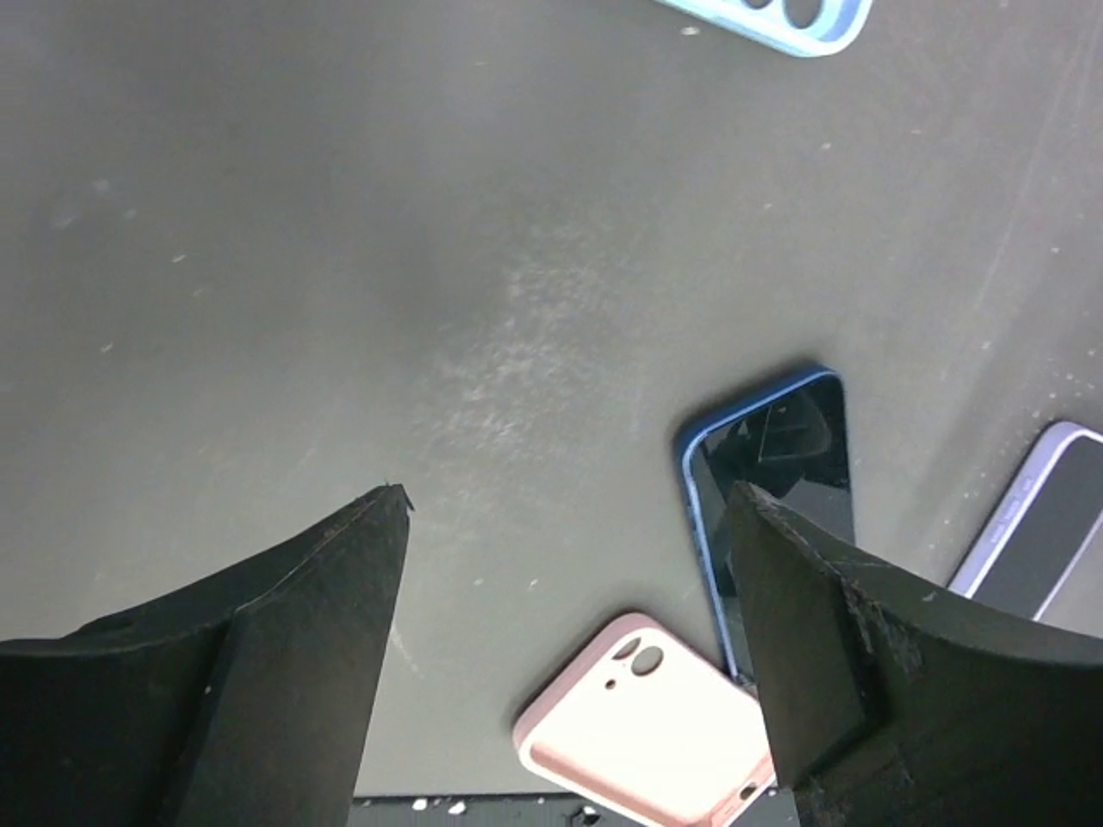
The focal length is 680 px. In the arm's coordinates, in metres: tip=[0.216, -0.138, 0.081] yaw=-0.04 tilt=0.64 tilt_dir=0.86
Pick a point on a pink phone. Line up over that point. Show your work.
Pink phone: at (641, 727)
Going straight down, the gripper lands at: (473, 400)
Offset right in the image ≈ 0.069 m
Offset up in the image ≈ -0.167 m
Image right, in the arm's axes = (cos(yaw), sin(yaw)) = (cos(-0.04), sin(-0.04)) = (0.999, -0.040)
Image up, in the arm's axes = (-sin(yaw), cos(yaw)) = (0.040, 0.999)
Move = offset right × image right + offset up × image up = 0.069 × (0.999, -0.040) + (-0.167) × (0.040, 0.999) = (0.062, -0.170) m
New position = tip + move = (0.216, -0.138) + (0.062, -0.170) = (0.278, -0.308) m
Length of the move = √(0.062² + (-0.170)²) = 0.181 m
Lined up before moving (within 0.02 m)? 0.181 ≥ 0.02, so no
